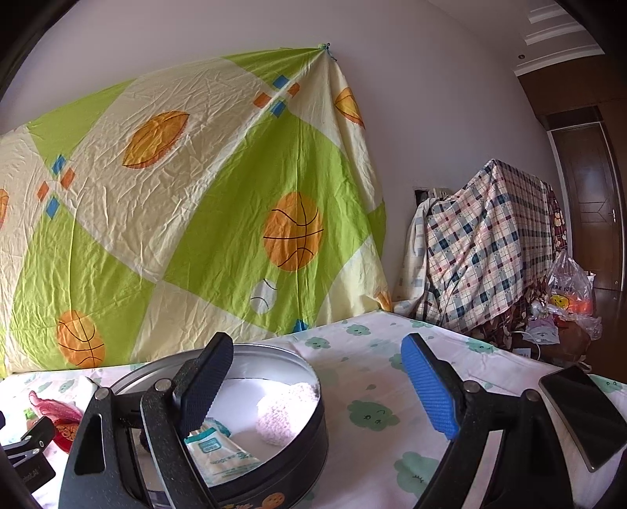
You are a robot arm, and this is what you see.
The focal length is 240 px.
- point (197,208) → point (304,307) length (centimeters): 30.8
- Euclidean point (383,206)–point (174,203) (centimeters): 46.9
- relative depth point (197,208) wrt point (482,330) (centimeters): -12.7
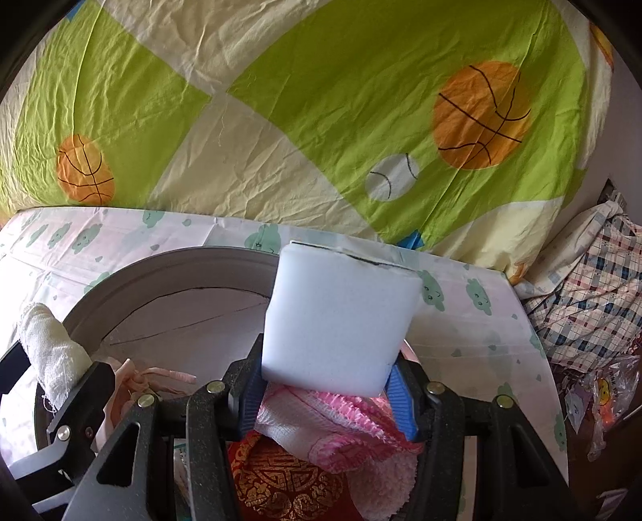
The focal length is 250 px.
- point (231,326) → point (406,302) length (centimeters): 16.4
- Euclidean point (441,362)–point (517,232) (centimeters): 23.5
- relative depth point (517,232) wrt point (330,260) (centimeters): 19.6
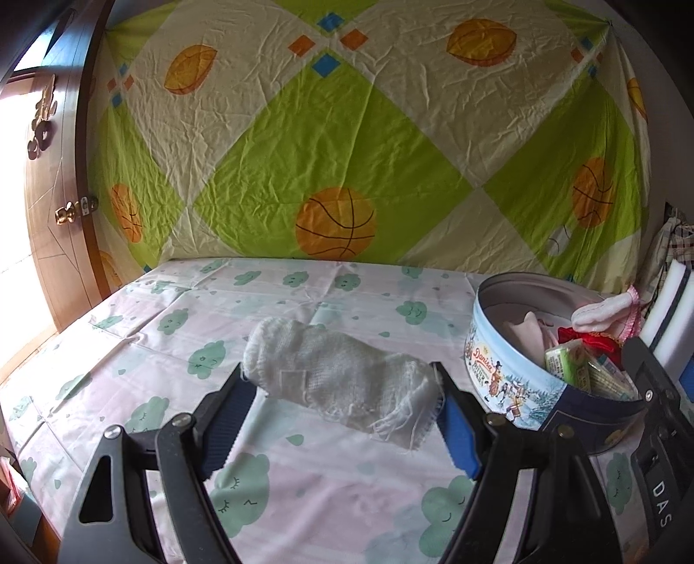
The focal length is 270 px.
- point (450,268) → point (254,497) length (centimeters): 49.1
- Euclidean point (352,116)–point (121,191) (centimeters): 60.0
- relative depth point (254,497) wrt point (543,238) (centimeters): -27.0
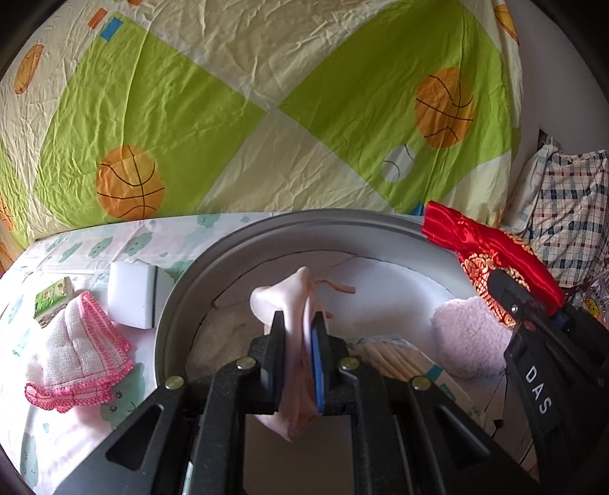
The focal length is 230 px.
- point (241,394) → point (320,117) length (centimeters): 35.0
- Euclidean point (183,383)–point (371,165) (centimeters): 38.1
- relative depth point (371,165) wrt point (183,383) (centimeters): 28.2
